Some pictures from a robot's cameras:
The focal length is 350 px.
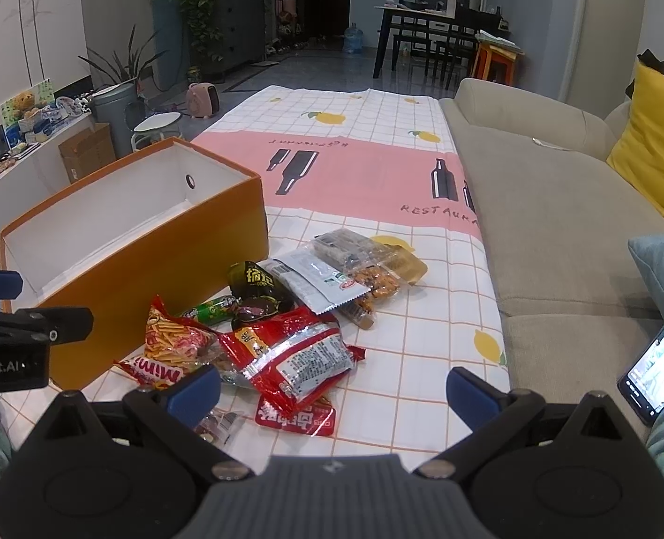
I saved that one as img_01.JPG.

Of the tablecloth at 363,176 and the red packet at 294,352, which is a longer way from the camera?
The tablecloth

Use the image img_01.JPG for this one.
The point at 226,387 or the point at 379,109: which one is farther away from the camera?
The point at 379,109

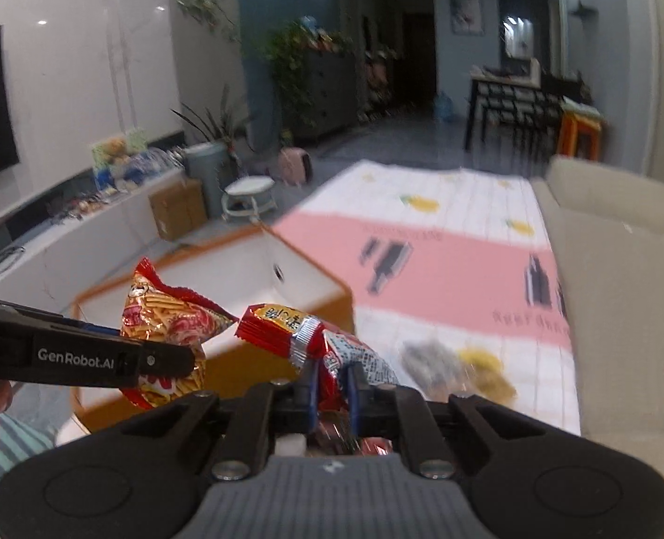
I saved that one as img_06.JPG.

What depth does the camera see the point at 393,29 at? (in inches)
186.4 in

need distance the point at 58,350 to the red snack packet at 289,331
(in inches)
3.9 in

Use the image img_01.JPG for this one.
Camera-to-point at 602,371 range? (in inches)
12.3 in

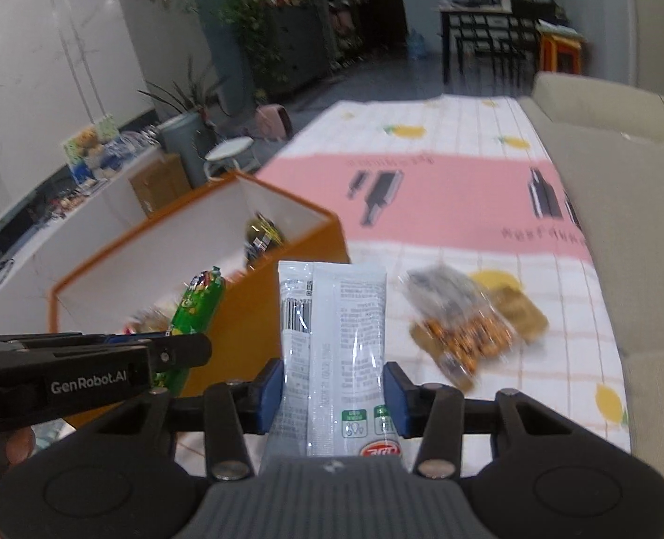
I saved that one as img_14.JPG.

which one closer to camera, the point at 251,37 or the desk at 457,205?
The desk at 457,205

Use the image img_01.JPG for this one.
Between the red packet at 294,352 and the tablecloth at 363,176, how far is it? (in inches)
15.7 in

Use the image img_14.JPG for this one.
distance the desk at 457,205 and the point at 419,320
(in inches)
8.9 in

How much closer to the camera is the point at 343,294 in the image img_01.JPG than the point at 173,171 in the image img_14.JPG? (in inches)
50.5 in

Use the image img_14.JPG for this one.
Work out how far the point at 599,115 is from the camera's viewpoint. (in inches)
27.3 in

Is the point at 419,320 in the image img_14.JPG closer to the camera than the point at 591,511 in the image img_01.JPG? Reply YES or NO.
NO

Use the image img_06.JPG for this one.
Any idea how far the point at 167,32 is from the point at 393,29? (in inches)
174.1 in

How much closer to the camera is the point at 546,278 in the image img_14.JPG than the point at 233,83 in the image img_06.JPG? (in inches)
78.9 in

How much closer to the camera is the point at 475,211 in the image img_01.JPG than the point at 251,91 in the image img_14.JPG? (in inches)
90.6 in

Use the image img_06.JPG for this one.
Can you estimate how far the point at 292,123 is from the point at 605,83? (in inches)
110.5 in

